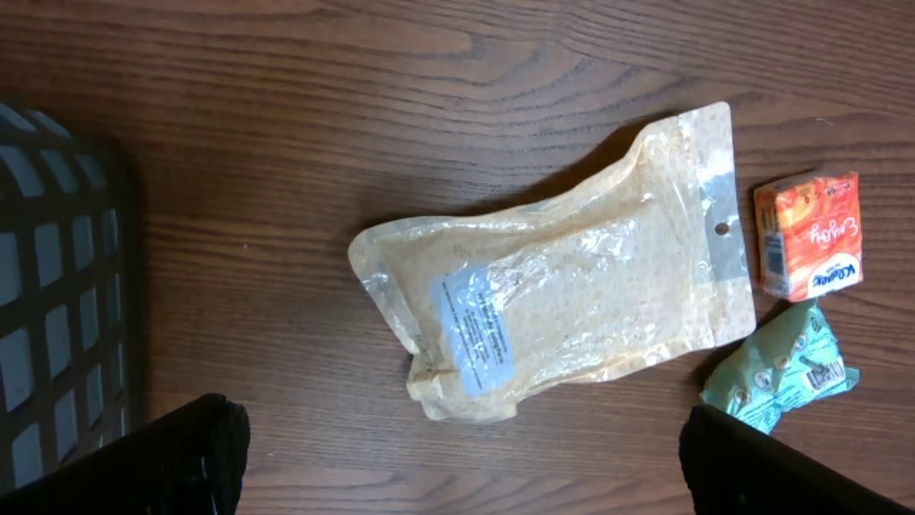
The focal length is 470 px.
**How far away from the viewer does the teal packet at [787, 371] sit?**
~29.8 centimetres

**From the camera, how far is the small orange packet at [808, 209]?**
~28.0 centimetres

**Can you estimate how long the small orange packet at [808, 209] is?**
~7.8 centimetres

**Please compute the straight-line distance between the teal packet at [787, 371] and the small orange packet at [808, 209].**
~10.4 centimetres

